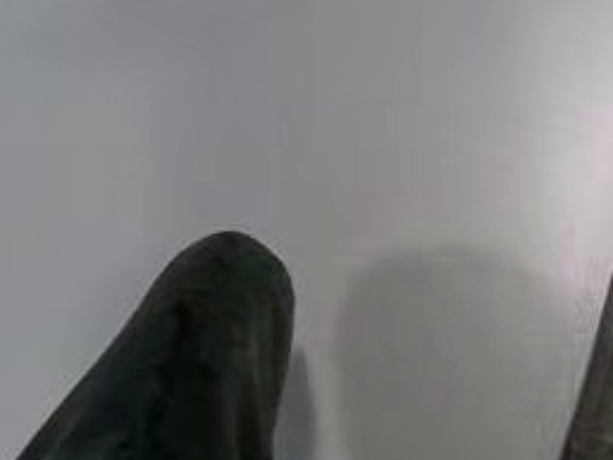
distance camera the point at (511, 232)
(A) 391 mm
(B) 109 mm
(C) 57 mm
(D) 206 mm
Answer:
(B)
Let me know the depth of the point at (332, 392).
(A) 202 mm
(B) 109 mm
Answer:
(B)
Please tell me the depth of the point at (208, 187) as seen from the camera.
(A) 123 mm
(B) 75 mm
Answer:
(A)
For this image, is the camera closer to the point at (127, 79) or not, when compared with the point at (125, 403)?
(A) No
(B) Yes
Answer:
(A)
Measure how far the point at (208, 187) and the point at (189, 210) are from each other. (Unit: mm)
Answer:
4 mm
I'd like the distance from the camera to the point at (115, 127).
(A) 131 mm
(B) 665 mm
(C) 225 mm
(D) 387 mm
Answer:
(A)
